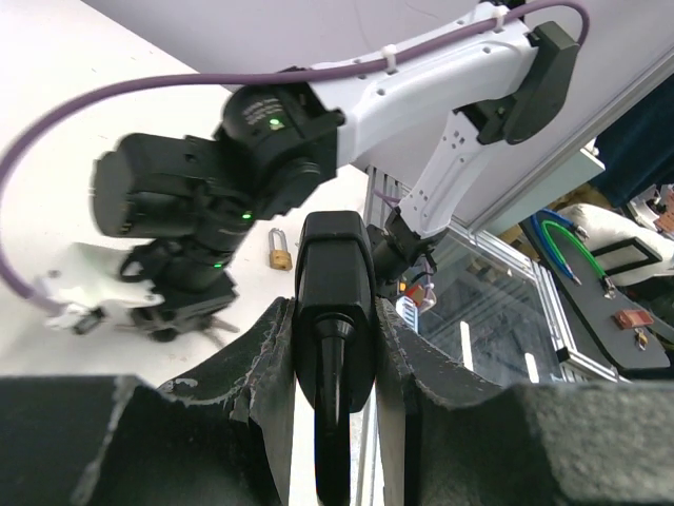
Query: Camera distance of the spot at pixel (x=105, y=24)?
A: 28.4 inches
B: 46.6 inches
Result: A: 28.4 inches
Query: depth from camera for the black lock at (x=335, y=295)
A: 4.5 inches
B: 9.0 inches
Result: A: 4.5 inches
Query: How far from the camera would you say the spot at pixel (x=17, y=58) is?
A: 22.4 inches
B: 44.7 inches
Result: A: 22.4 inches
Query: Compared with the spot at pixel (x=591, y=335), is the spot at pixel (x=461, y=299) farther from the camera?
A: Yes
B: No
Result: B: No
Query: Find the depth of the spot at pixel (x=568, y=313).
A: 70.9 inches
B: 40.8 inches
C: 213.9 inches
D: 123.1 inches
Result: B: 40.8 inches
